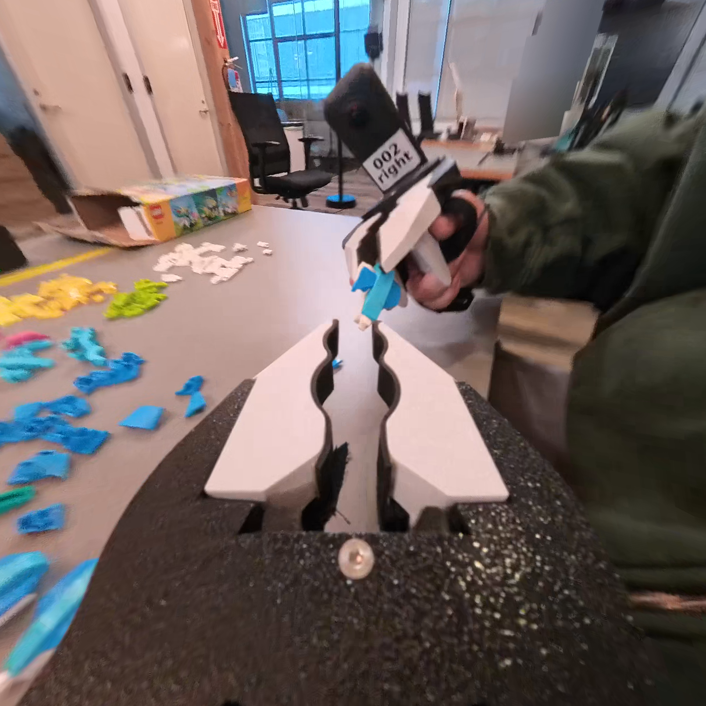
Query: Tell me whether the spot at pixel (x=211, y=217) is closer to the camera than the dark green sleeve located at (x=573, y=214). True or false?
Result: false
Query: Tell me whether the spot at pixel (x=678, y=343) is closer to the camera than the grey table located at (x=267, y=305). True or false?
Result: true
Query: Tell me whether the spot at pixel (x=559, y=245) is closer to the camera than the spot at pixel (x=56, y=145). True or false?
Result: true
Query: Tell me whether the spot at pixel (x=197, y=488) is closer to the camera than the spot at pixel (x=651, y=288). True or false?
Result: true
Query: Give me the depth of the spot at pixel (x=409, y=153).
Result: 0.240 m
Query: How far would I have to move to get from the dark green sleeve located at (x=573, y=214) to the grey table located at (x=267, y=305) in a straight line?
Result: 0.316 m
